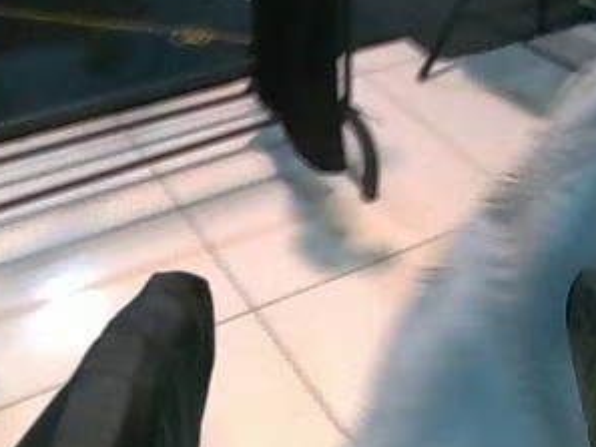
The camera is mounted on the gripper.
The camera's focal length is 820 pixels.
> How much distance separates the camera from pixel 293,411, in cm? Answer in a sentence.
The camera is separated from pixel 293,411 by 104.5 cm.
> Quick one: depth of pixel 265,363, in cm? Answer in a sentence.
The camera sees pixel 265,363 at a depth of 110.7 cm.
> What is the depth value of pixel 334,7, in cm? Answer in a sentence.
In camera coordinates, pixel 334,7 has a depth of 108.4 cm.
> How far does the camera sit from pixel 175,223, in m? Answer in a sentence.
Pixel 175,223 has a depth from the camera of 1.344 m.
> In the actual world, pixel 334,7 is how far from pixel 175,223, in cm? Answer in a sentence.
A straight line from pixel 334,7 to pixel 175,223 would be 45.8 cm long.
